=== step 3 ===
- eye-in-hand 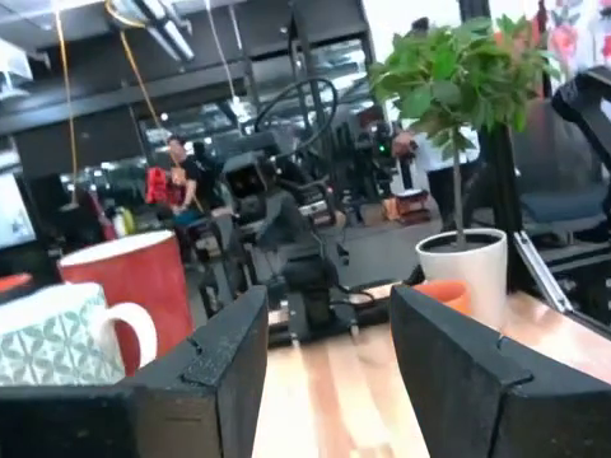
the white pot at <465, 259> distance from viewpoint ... 0.6 meters.
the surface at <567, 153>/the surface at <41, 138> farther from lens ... The surface at <41, 138>.
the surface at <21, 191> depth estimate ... 4.7 meters.
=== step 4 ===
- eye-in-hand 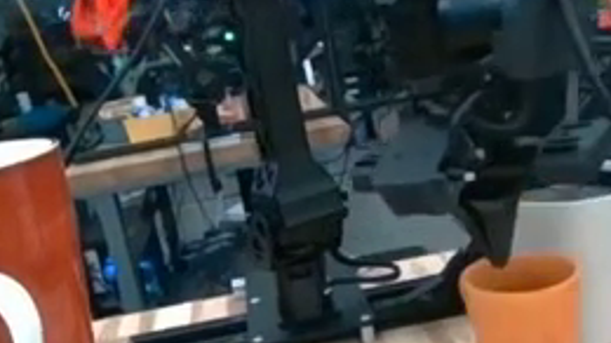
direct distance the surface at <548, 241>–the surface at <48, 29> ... 4.7 meters.
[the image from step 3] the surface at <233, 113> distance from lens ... 4.9 meters.
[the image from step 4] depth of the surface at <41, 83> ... 4.9 meters.
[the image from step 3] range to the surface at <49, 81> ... 4.6 meters.
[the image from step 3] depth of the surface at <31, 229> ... 4.7 meters.
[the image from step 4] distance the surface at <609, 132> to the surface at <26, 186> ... 0.4 meters.
